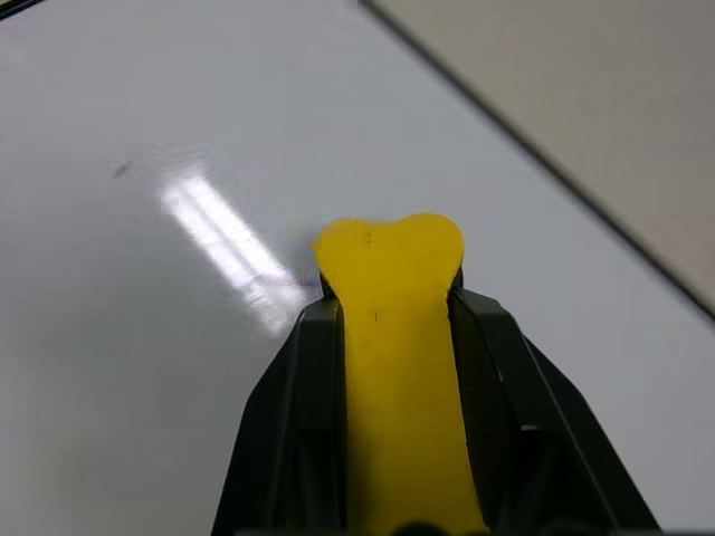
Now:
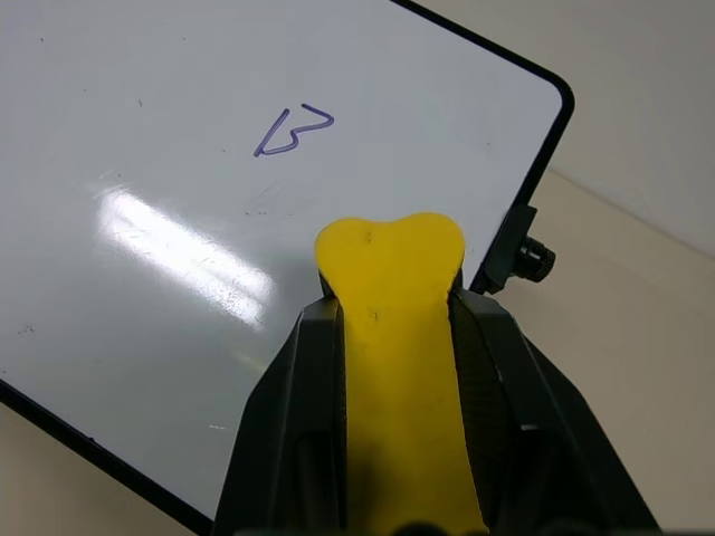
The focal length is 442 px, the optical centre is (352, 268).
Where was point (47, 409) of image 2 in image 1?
out of view
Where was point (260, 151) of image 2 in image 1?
hidden
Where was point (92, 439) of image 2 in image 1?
moved
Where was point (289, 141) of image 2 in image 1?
hidden
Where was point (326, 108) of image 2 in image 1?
hidden
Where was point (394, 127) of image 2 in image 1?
hidden
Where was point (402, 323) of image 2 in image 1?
moved
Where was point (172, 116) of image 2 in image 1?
hidden
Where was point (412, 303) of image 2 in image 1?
moved
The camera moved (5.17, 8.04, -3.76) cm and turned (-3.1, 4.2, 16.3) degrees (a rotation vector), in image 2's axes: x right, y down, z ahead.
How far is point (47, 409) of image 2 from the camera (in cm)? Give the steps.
Match in image 1: out of view, so can't triangulate
Depth ~ 12.2 cm
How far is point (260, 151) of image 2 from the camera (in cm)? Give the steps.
Match in image 1: hidden, so can't triangulate
Depth ~ 16.2 cm
